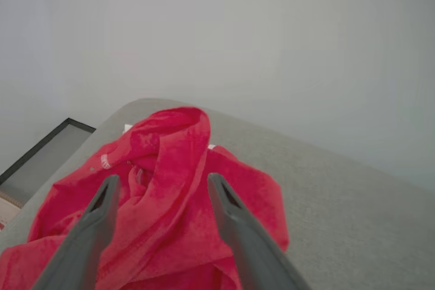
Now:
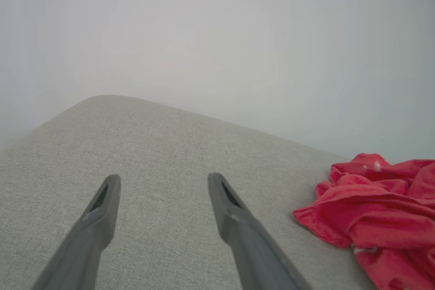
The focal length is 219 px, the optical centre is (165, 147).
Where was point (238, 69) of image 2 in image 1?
[342, 84]
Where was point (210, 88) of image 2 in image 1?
[292, 104]
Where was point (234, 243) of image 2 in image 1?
on the gripper
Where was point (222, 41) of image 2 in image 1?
[329, 42]
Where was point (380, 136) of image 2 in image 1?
out of view
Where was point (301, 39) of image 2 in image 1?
out of view
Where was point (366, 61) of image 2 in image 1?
out of view
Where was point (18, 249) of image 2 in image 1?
out of view
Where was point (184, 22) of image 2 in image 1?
[274, 8]
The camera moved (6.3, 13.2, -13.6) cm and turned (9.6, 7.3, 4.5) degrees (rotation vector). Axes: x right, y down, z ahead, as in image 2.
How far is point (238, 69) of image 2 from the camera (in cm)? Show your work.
Match in image 1: (342, 84)
Lens distortion: too large to triangulate
Depth by eye ≈ 54.3 cm
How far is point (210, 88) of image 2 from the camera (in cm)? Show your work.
Match in image 1: (292, 104)
Lens distortion: small
Corrected for the turn = (292, 104) rotated by (-9.6, -7.3, -4.5) degrees = (253, 135)
Parallax in y = 135 - 88 = 47 px
Pixels from centre = 135 - 147 = -12 px
Depth = (focal length * move down - pixels from centre * move ahead) / parallax = (219 * 13.2 - (-12) * (-13.6)) / 47 = (2890.8 - 163.2) / 47 = 2727.6 / 47 = 58.0 cm
